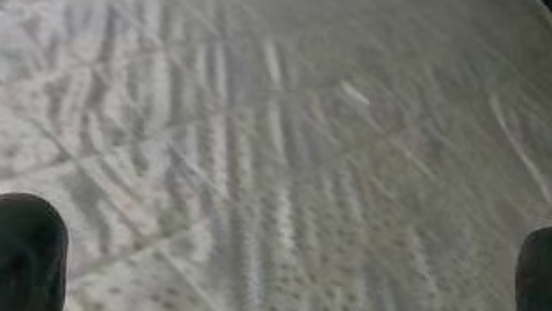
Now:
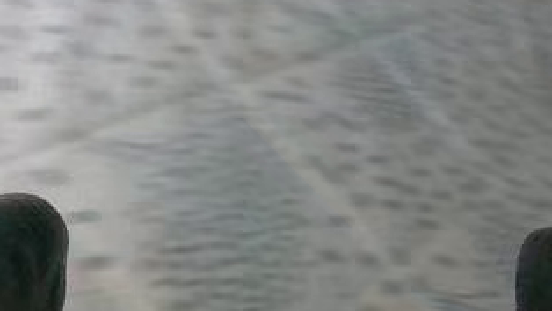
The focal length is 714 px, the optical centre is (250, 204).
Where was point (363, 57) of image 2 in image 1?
out of view
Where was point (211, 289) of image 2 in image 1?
out of view
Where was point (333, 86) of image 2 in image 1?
out of view
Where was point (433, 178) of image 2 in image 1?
out of view
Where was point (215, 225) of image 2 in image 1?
out of view
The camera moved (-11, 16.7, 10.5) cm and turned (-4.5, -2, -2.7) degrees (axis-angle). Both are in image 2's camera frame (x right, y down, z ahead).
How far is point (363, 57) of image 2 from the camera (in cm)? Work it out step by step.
Match in image 1: out of view, so can't triangulate
Depth ≈ 34.7 cm
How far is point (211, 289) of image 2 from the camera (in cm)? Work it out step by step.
Match in image 1: out of view, so can't triangulate
Depth ≈ 22.8 cm
